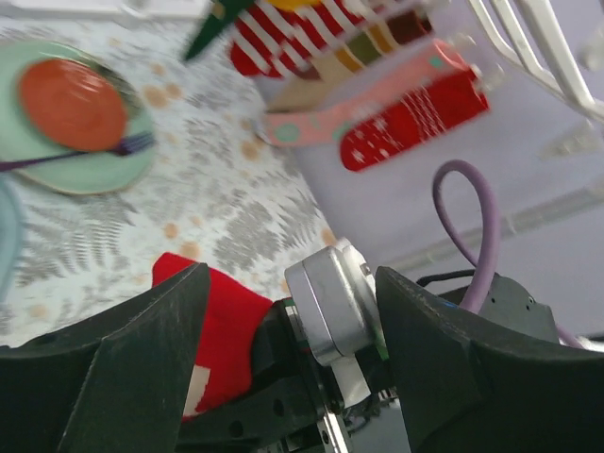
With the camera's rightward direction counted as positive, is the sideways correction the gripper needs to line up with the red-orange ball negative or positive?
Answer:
Negative.
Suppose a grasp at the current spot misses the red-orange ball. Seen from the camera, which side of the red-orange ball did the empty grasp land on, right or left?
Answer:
Right.
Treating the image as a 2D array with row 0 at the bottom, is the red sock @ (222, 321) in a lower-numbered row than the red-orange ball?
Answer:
Yes.
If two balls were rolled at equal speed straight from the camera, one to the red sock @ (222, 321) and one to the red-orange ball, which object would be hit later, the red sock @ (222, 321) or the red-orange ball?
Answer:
The red-orange ball.
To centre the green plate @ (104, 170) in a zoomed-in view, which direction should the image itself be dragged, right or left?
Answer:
Right.
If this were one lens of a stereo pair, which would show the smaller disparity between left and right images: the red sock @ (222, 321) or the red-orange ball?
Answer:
The red-orange ball.
